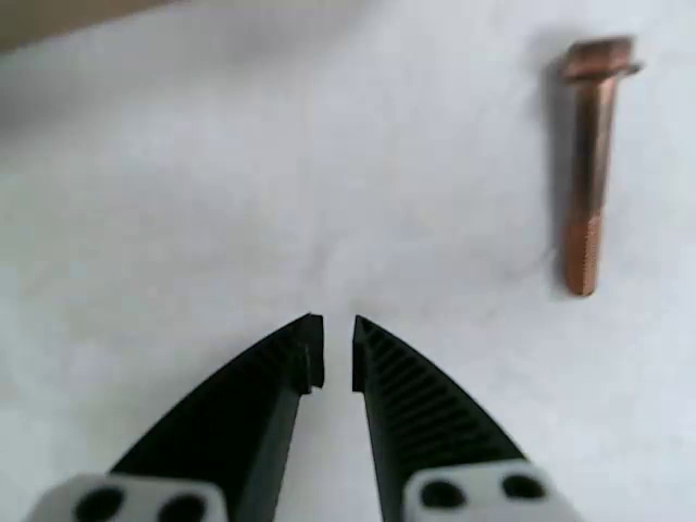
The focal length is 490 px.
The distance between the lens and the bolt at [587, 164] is 5.9 in.
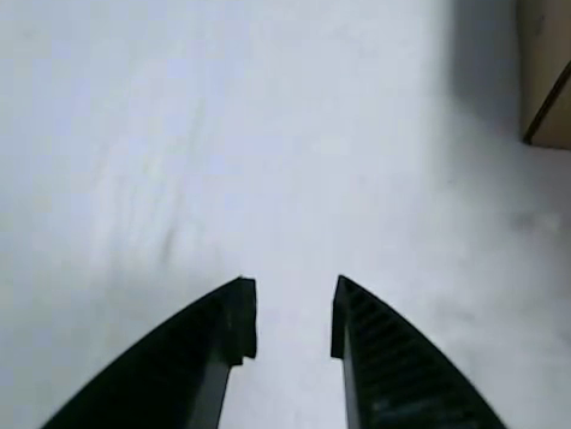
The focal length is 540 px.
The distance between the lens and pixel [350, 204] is 7.9 in.
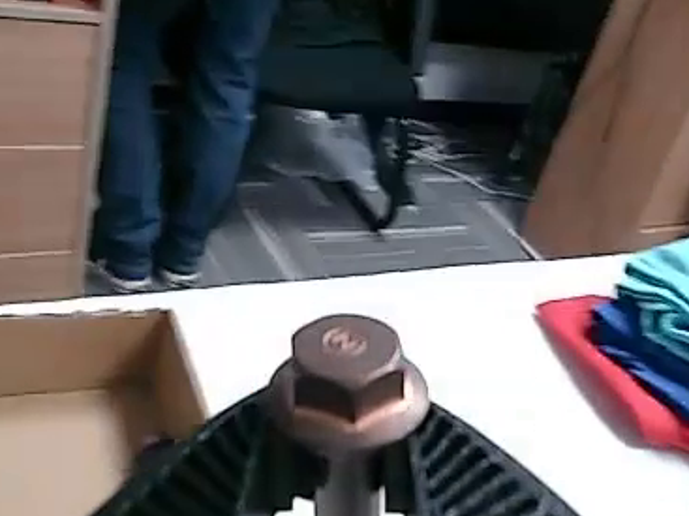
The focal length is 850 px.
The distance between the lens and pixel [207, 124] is 62.1 in.
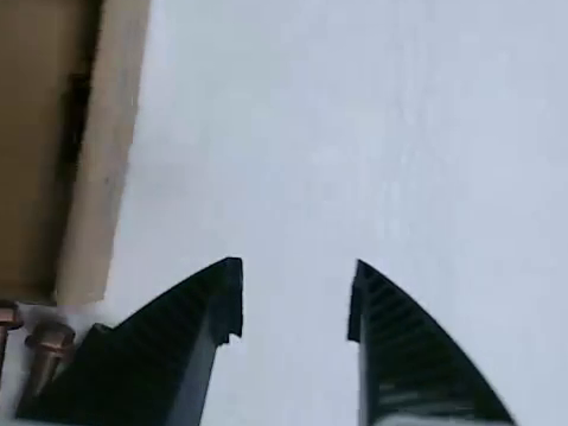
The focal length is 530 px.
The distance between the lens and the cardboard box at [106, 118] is 7.9 in.
